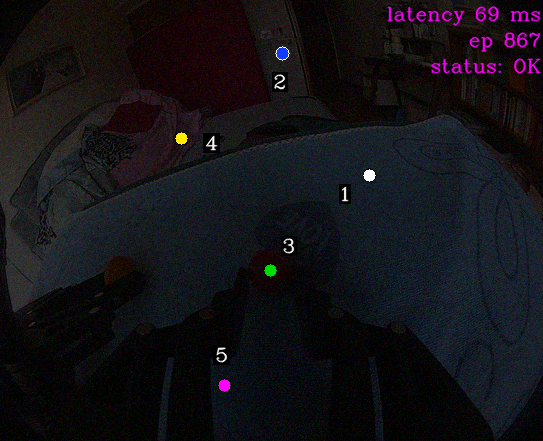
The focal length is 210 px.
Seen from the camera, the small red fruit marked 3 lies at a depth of 11.3 cm.
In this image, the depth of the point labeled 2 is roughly 218.6 cm.
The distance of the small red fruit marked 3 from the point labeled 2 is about 315.2 cm.
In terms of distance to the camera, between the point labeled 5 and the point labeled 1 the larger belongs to the point labeled 1.
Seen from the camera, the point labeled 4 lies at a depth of 138.1 cm.
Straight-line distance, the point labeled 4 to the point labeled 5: 160.6 cm.
